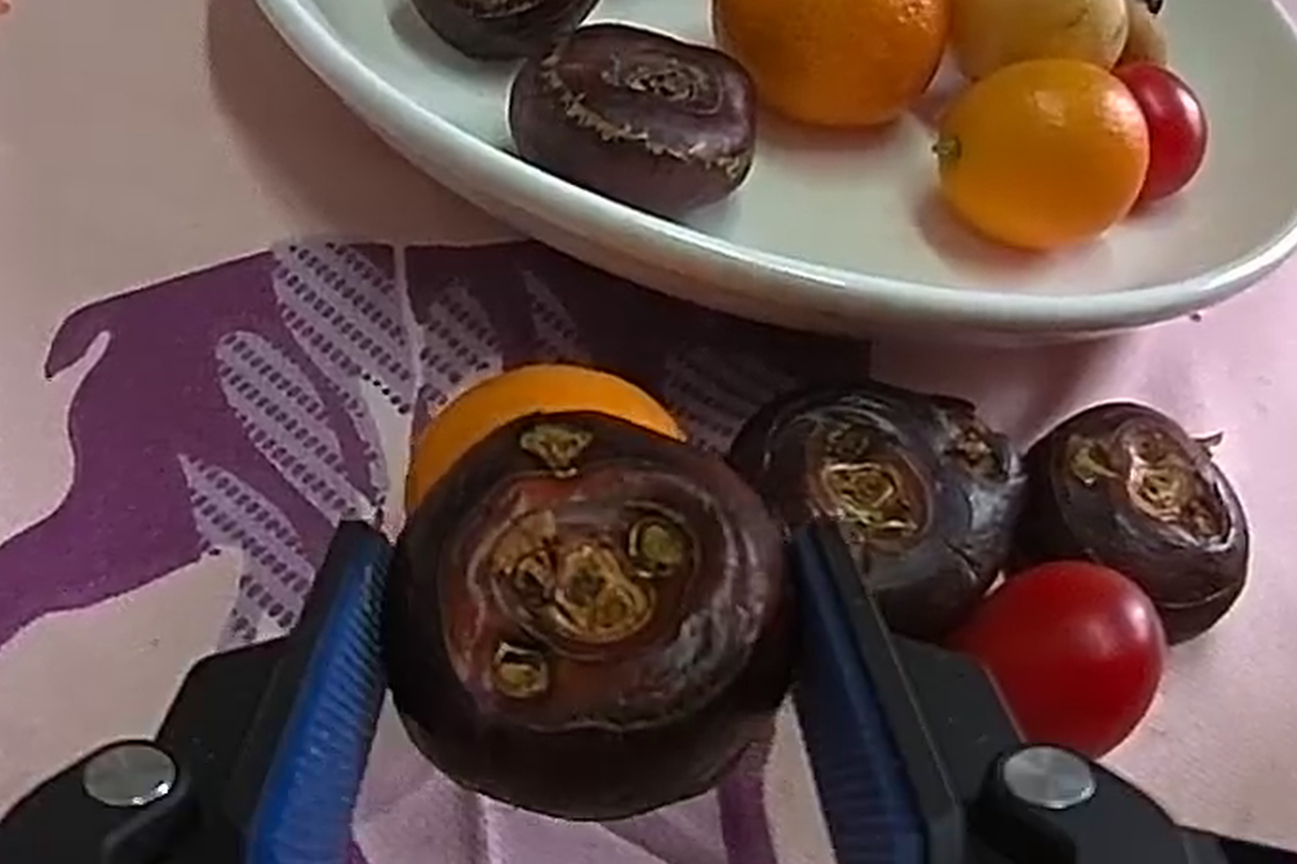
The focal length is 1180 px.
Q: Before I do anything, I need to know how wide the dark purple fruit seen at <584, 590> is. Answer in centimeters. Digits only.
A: 3.9
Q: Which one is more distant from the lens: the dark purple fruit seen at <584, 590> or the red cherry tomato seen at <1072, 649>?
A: red cherry tomato
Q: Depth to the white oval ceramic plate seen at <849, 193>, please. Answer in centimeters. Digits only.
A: 21.9
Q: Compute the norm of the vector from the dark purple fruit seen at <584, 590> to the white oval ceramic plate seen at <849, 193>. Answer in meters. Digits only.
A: 0.129
